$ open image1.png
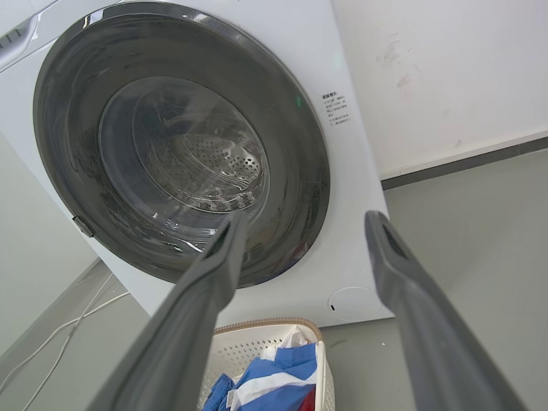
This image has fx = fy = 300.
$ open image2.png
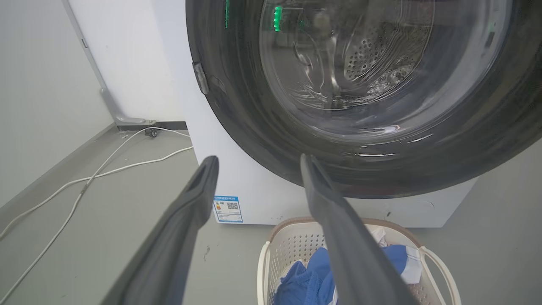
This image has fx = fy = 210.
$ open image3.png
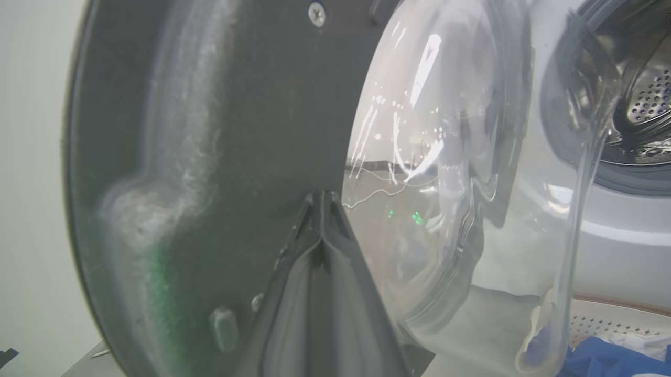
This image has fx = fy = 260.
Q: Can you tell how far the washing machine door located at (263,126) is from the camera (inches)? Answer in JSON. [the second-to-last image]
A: {"value_in": 14.0}
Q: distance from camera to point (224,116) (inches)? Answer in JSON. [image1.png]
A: {"value_in": 19.1}
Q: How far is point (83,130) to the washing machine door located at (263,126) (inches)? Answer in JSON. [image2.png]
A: {"value_in": 38.7}
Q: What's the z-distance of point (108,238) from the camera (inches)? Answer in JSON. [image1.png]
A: {"value_in": 23.4}
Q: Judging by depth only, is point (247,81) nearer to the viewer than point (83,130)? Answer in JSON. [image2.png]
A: {"value": true}
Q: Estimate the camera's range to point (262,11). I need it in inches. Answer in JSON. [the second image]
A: {"value_in": 11.5}
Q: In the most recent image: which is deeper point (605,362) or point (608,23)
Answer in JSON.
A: {"value": "point (605,362)"}
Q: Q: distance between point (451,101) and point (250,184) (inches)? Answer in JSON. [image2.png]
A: {"value_in": 15.9}
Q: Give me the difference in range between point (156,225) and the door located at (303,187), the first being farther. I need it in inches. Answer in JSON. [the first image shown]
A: {"value_in": 6.2}
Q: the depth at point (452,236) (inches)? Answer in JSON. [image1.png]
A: {"value_in": 30.7}
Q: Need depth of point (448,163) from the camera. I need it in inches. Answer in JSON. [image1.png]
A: {"value_in": 39.6}
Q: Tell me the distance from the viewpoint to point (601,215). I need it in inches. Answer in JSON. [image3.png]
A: {"value_in": 16.0}
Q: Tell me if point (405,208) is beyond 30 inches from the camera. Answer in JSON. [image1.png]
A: {"value": true}
